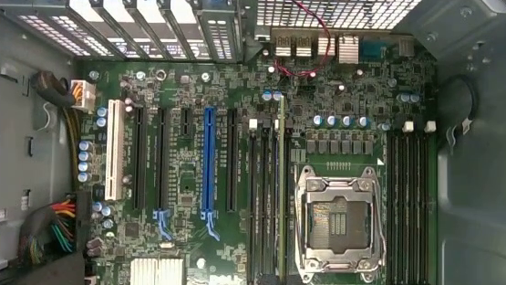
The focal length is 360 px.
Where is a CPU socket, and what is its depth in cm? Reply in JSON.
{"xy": [339, 237], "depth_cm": 31.7}
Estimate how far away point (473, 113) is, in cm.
27.5
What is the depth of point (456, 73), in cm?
29.4
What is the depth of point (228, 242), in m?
0.316
